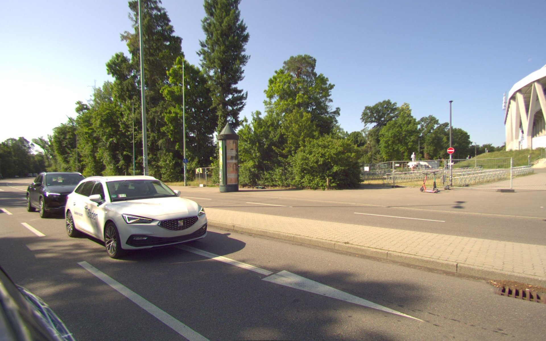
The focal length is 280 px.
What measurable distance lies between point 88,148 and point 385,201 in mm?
65186

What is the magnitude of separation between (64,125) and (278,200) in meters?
85.7

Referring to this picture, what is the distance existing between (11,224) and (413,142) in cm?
7502

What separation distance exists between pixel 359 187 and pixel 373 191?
2.64m

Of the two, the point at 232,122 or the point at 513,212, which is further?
the point at 232,122

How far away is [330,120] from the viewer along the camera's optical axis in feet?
154

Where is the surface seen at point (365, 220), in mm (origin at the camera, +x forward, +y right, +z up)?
(9015, 3082, -1570)

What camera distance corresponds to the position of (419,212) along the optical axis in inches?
446

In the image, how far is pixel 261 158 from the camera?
25994 mm

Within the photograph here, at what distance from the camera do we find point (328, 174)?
70.1 ft

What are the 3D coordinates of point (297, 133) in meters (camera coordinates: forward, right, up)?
(24.62, 2.49, 3.08)

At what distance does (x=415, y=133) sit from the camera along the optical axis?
70757 mm

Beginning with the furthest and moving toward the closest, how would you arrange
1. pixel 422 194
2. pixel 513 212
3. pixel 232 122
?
pixel 232 122, pixel 422 194, pixel 513 212

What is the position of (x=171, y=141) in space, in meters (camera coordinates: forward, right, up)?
(38.54, -13.24, 3.73)

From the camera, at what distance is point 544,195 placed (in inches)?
581

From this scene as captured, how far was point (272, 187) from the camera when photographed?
24.9 m

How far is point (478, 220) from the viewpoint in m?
9.02

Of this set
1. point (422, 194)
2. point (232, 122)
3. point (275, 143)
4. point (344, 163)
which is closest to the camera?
point (422, 194)

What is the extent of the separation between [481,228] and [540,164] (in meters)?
63.4

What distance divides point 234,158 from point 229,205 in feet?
28.7

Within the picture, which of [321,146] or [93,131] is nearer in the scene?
[321,146]

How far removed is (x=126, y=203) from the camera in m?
5.28
